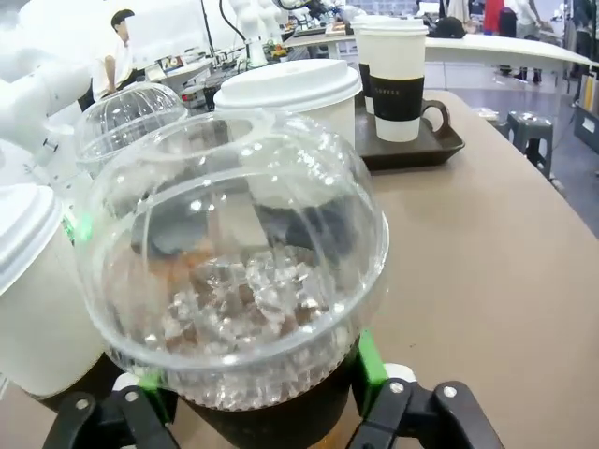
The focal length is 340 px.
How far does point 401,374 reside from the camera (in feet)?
0.346

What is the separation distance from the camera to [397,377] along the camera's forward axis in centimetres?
10.4

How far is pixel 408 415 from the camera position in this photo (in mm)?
91
